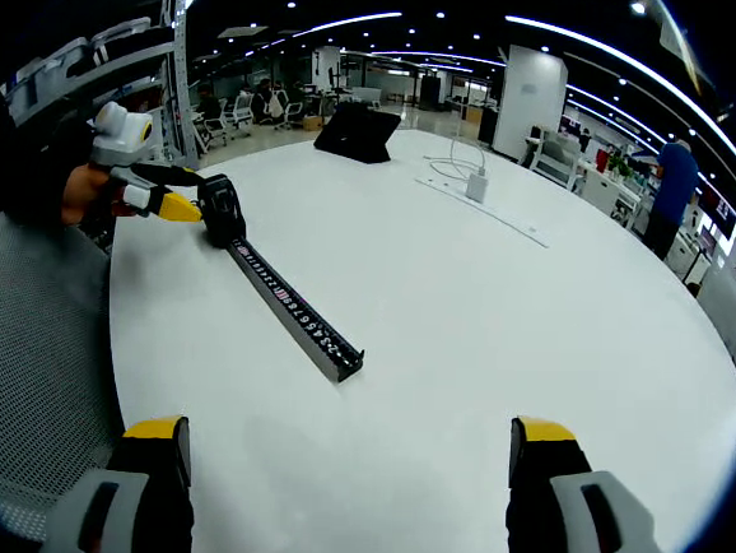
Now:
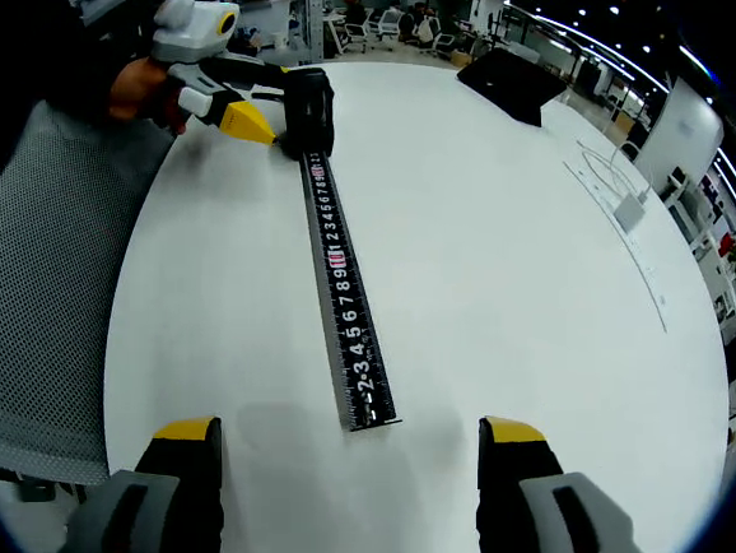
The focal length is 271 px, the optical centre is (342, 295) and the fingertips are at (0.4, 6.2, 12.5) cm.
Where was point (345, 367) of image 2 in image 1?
[321, 351]
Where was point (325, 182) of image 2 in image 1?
[251, 255]
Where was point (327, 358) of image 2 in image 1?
[307, 356]
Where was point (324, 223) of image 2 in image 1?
[263, 278]
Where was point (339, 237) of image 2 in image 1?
[277, 282]
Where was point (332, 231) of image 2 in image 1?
[271, 280]
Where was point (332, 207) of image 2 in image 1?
[264, 267]
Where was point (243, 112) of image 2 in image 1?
[176, 199]
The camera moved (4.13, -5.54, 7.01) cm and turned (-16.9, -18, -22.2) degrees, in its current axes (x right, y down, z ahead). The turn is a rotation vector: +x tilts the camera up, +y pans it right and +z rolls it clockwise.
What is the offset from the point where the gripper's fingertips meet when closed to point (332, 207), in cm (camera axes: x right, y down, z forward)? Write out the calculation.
In image 1: (264, 267)
Lens distortion: too large to triangulate
Depth ≈ 19.4 cm
Right of the camera ≈ -0.7 cm
Down from the camera ≈ -6.6 cm
Offset = (right, down, depth) - fingertips = (-0.7, -6.6, 19.4) - (0.4, 6.2, 12.5) = (-1.1, -12.8, 6.9) cm
Between the fingers? no
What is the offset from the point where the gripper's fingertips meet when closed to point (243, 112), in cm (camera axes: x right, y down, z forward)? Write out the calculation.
In image 1: (176, 199)
Lens distortion: large, but it mostly cancels out here
With the camera's turn undone = (176, 199) rotated by (16.9, 18, 22.2) degrees = (321, 68)
Disparity in x = 321 - 243 = 78 px
Pixels from centre = 321 - 342 = -21 px
Depth = (focal length × move right - pixels from centre × move ahead) / disparity = (271 × 4.13 - (-21) × 7.01) / 78 = (1119.23 - (-147.21)) / 78 = 1266.44 / 78 = 16.2 cm
Right of the camera ≈ -7.5 cm
Down from the camera ≈ -13.9 cm
Offset = (right, down, depth) - fingertips = (-7.5, -13.9, 16.2) - (0.4, 6.2, 12.5) = (-7.9, -20.1, 3.7) cm
Between the fingers? no
